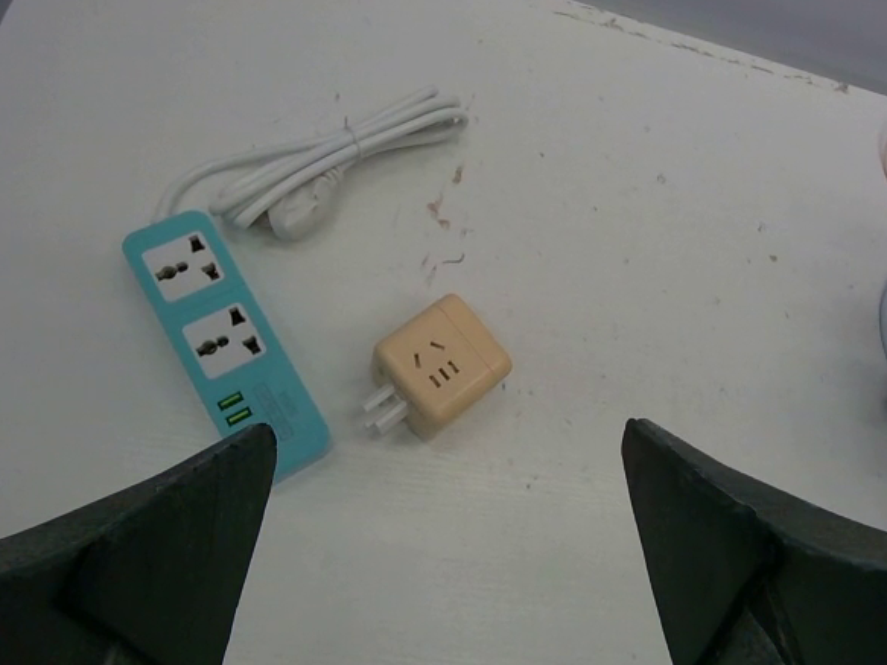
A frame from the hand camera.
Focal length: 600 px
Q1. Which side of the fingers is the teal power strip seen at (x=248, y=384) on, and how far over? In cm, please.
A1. left by 11.5

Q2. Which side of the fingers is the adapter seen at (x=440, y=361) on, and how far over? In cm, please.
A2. left by 1.3

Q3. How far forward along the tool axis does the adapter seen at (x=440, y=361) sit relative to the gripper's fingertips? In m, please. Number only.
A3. 0.117

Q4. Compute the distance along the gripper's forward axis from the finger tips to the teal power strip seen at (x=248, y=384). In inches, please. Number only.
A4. 4.3

